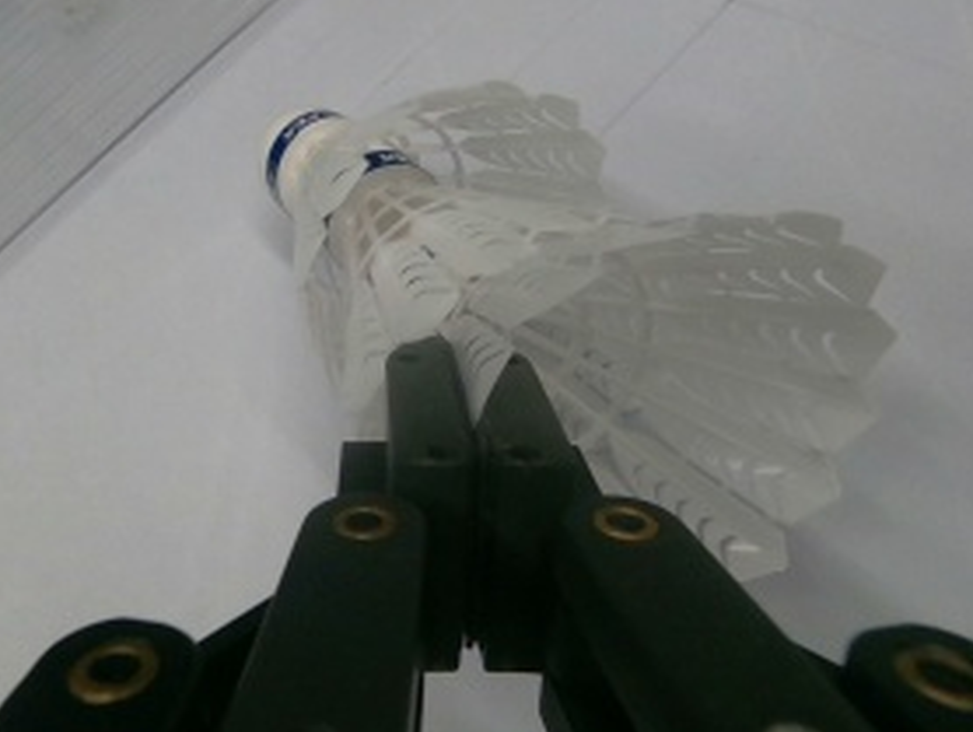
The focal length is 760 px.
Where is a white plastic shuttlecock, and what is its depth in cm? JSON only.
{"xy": [694, 323], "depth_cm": 11.7}
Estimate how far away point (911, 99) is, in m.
0.153
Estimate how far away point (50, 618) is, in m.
0.163
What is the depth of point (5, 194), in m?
0.234
